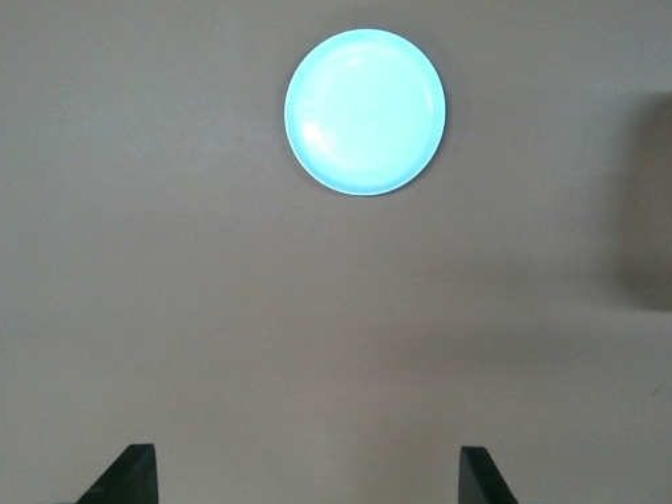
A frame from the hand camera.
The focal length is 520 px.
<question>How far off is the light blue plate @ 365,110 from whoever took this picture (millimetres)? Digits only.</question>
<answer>614</answer>
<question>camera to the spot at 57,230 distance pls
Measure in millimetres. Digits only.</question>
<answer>668</answer>
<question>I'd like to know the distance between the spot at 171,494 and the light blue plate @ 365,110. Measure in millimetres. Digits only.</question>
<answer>580</answer>
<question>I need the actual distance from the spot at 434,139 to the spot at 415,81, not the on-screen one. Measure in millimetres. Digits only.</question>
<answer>70</answer>
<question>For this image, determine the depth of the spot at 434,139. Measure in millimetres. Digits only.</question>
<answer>604</answer>
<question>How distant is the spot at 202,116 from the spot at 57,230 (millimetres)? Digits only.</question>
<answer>243</answer>
